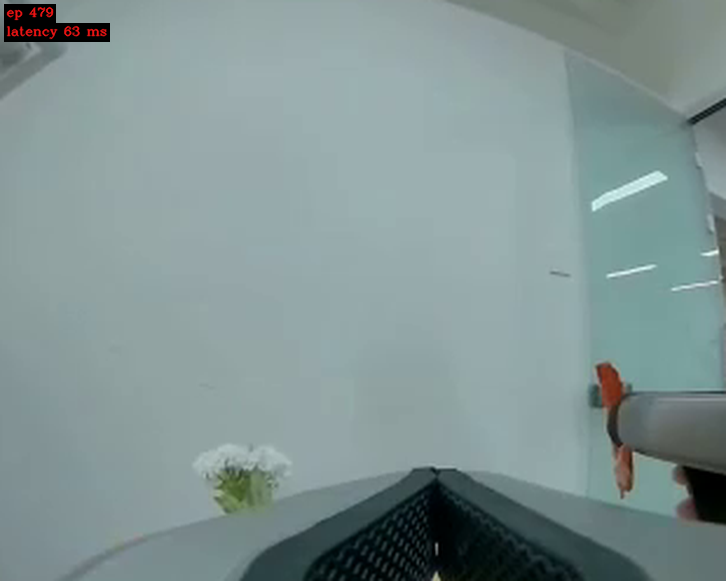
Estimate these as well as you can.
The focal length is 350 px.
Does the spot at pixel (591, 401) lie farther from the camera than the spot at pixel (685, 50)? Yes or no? no
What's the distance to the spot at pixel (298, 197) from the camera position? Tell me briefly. Looks like 1.004 m.
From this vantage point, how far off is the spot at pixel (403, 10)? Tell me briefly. Roughly 1.174 m.
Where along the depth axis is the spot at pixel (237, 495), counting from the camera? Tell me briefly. I'd estimate 0.461 m.
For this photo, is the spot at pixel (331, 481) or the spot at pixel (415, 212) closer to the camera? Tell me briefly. It looks like the spot at pixel (331, 481) is nearer.
